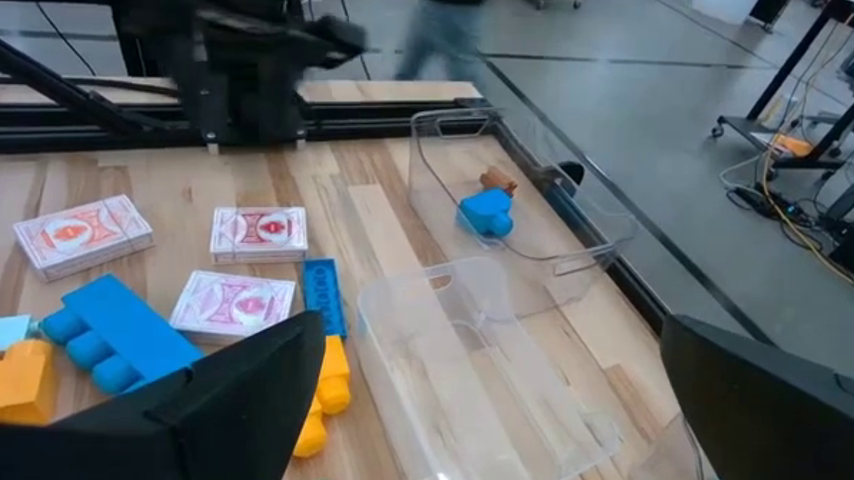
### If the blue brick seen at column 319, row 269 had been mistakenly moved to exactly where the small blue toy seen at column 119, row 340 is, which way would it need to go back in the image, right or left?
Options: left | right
right

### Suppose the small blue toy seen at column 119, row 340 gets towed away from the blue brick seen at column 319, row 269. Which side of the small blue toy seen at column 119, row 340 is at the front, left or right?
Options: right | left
left

